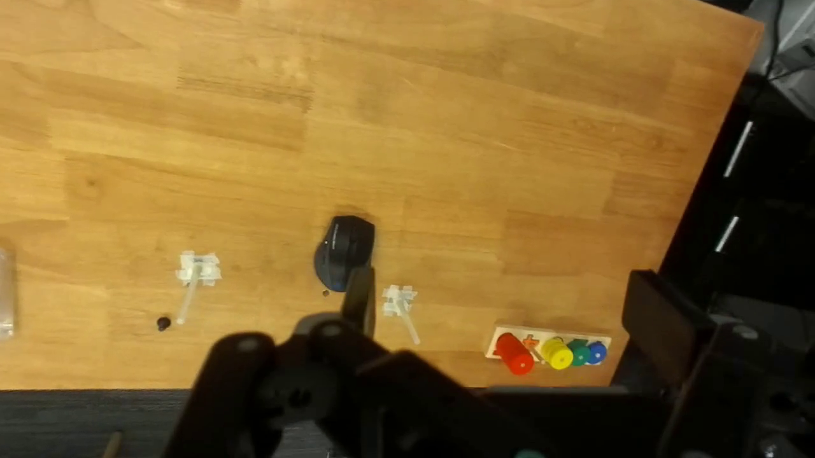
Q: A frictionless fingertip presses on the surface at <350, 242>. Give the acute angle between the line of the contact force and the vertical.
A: 4 deg
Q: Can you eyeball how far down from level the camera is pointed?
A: 64 deg
